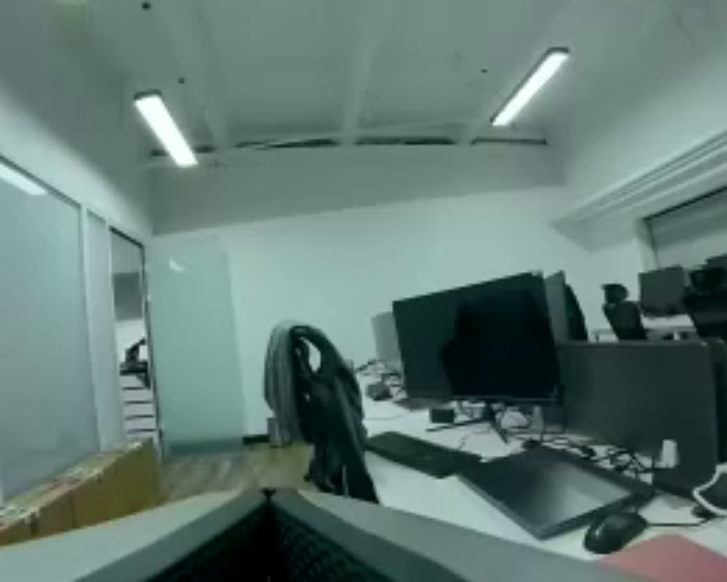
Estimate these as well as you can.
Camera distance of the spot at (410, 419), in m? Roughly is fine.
Approx. 1.63 meters.
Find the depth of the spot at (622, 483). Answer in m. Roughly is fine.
Approx. 0.70 meters.
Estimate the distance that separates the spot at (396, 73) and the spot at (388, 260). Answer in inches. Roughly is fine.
Approx. 75 inches.
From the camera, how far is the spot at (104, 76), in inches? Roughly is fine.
Approx. 124 inches.
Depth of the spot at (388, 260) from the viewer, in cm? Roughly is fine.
Approx. 459 centimeters.
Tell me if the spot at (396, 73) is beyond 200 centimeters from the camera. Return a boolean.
True
